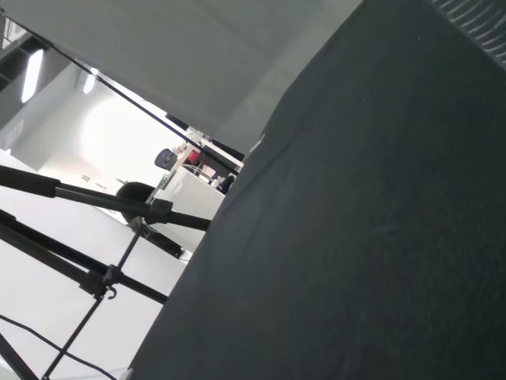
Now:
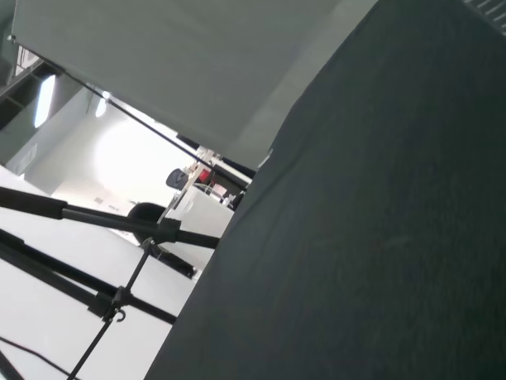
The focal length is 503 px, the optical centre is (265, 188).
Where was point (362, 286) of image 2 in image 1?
[351, 271]
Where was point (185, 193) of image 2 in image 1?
[174, 173]
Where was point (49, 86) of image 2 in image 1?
[36, 60]
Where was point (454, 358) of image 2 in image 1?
[431, 336]
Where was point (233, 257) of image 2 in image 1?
[225, 240]
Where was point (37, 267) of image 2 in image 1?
[29, 245]
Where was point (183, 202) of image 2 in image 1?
[172, 183]
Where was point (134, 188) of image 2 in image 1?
[122, 166]
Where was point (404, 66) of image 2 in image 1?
[396, 61]
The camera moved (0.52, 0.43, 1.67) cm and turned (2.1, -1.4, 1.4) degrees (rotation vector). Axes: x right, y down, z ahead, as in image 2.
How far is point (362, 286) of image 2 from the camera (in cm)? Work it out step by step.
Same point in image 1: (351, 271)
Lens distortion: small
With the camera's turn undone = (351, 271) rotated by (-2.1, 1.4, -1.4) degrees = (367, 288)
Disparity in x = 367 - 362 = 5 px, too small to triangulate
Depth ≈ 22.8 cm
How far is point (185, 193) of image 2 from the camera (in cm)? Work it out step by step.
Same point in image 1: (174, 173)
Lens distortion: small
With the camera's turn undone = (174, 173) rotated by (-2.1, 1.4, -1.4) degrees = (187, 194)
Disparity in x = 187 - 185 = 2 px, too small to triangulate
Depth ≈ 277.8 cm
